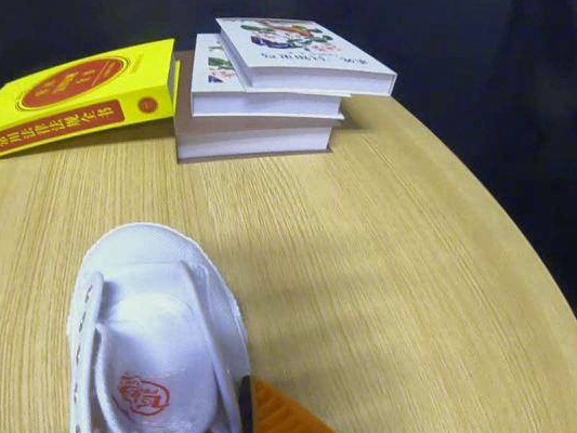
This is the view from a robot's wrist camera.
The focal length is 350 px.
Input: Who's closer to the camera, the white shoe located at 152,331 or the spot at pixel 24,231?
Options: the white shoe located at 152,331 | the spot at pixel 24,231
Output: the white shoe located at 152,331
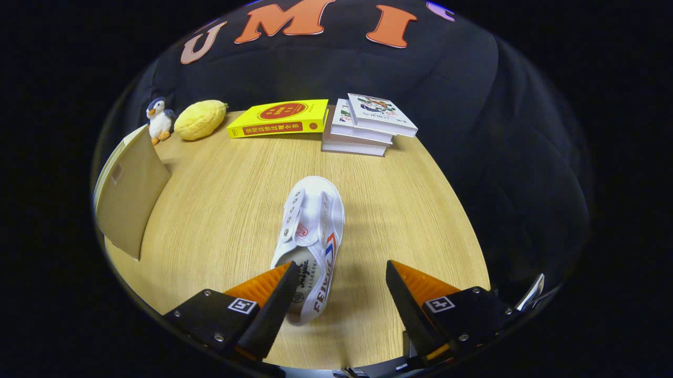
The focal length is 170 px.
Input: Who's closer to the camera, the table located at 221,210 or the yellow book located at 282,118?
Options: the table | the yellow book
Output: the table
